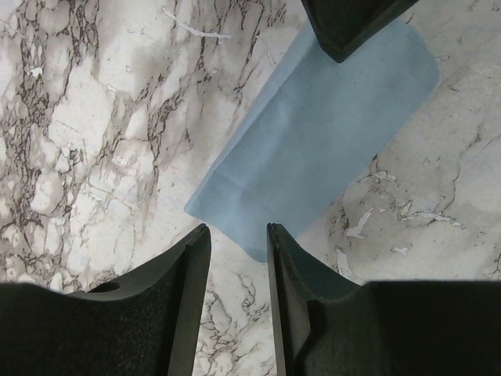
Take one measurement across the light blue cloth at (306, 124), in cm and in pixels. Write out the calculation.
True span ~ 6.9 cm
Opposite edges: (260, 92), (366, 166)
Apparent span = sqrt((366 - 260)**2 + (166 - 92)**2) = 129 px
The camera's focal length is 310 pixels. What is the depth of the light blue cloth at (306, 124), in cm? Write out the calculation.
Depth = focal length * true span / apparent span = 310 * 6.9 / 129 = 16.6 cm
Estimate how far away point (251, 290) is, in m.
0.20
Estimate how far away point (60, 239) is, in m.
0.23
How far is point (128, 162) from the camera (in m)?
0.20
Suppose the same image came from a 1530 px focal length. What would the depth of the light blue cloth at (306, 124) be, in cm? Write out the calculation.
Depth = focal length * true span / apparent span = 1530 * 6.9 / 129 = 81.8 cm
